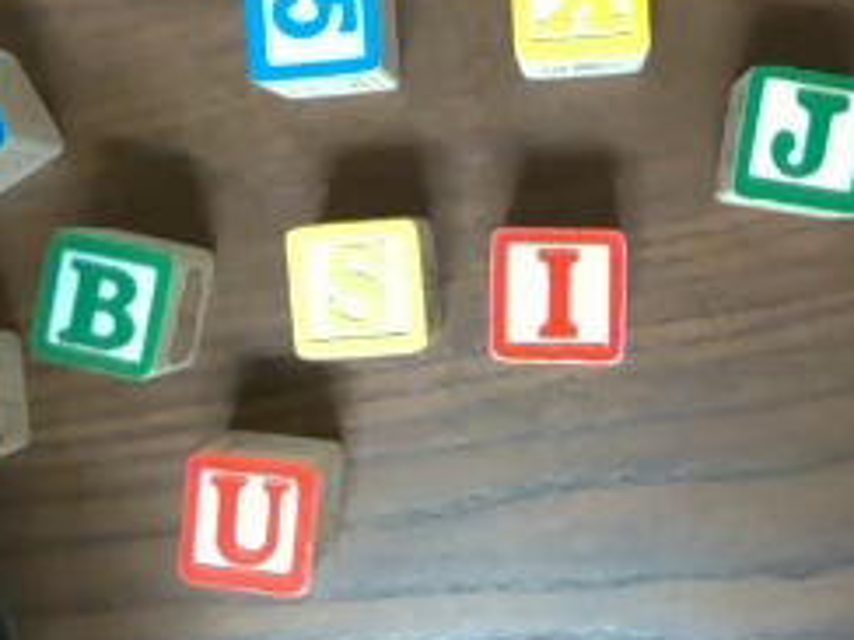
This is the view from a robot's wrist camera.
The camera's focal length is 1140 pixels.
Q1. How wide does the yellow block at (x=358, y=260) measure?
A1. about 1.2 inches

